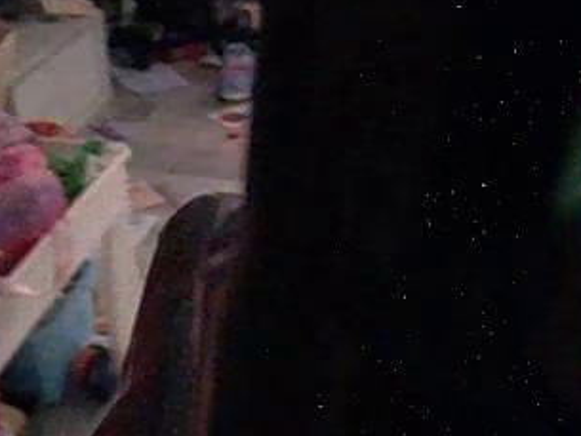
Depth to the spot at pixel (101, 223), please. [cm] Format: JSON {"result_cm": 109.2}
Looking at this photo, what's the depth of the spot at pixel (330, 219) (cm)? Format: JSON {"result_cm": 6.3}
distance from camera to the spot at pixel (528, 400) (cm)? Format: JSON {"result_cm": 6.1}
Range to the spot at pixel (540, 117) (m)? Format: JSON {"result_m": 0.058}
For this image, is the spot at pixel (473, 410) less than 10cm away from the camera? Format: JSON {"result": true}
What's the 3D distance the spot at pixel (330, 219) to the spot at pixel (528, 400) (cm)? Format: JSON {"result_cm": 2.1}
